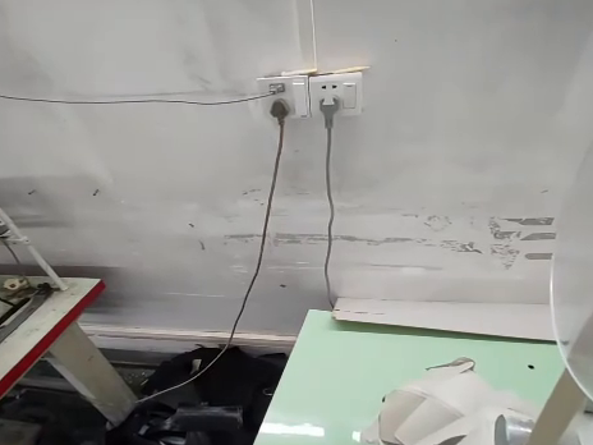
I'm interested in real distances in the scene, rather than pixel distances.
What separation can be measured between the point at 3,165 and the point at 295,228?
2.447ft

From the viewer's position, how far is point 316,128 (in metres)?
0.764

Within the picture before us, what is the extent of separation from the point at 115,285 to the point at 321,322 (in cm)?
75.0

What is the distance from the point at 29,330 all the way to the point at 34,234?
1.265 ft

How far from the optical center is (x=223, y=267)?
1.111 meters

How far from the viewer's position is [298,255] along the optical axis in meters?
1.064

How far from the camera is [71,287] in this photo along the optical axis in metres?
1.059

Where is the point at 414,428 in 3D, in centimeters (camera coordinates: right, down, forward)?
(15.6, 36.5, 51.6)

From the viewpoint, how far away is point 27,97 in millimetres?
802

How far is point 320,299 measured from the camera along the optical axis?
1.140m

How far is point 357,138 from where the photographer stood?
30.44 inches

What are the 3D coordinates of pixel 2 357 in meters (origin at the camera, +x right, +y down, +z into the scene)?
(-0.660, 0.402, 0.836)

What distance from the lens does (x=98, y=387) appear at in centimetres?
112.6

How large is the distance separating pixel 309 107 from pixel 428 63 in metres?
0.205

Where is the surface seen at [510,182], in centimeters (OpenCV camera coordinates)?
(41.9, -10.3, 82.0)

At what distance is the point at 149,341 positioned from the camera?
156.3 cm
